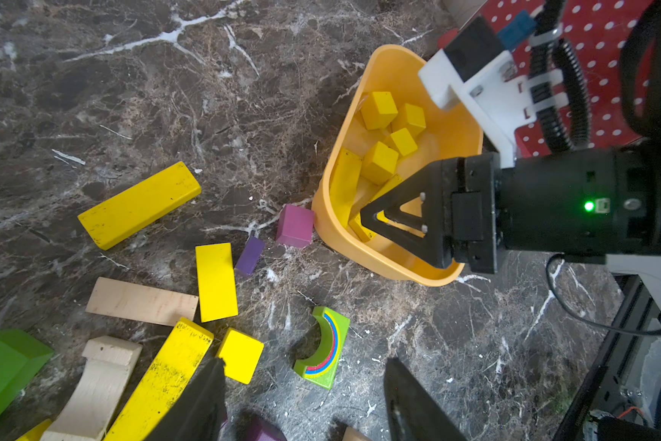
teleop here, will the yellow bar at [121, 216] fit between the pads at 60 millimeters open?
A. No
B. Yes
B
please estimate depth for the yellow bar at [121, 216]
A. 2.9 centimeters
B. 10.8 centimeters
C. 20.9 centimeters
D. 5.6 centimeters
C
